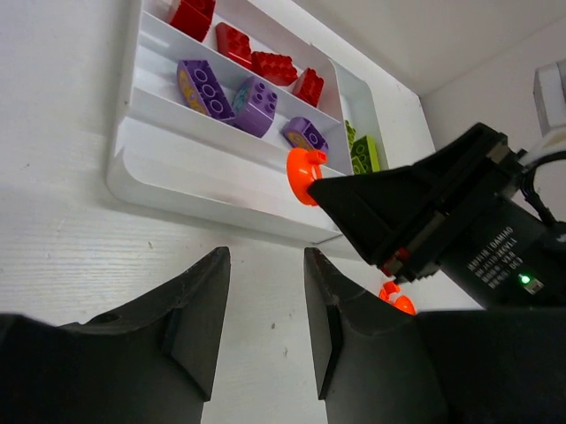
If only the right half of the picture were kept, would the part of the white plastic tray located at (179, 161) be cropped out? Answer in JSON.
=> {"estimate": "yes"}
Would tapping the white plastic tray located at (179, 161) from the right move it closer to the middle of the image? Answer in JSON.
=> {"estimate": "no"}
